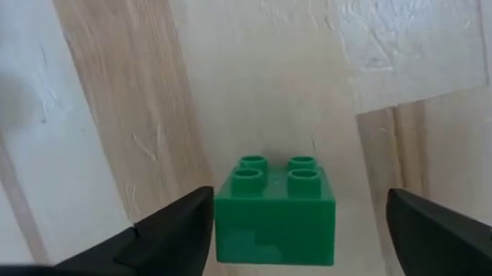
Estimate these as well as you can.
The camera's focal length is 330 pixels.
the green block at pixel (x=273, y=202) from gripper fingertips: 1.0in
